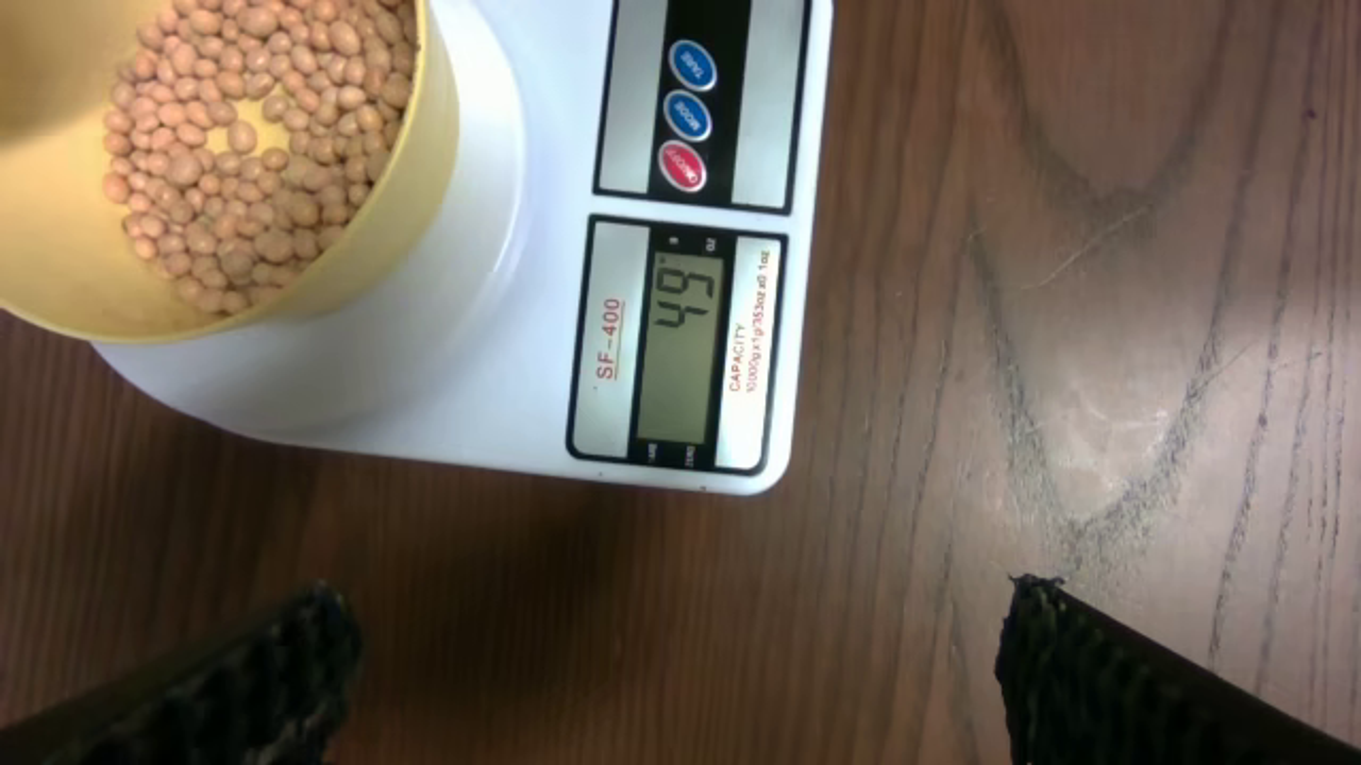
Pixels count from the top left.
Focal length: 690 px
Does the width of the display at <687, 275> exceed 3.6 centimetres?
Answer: No.
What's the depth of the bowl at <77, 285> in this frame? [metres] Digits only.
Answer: 0.159
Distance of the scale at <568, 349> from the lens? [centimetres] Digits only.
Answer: 19.5
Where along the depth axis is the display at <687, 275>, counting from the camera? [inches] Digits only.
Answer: 7.7
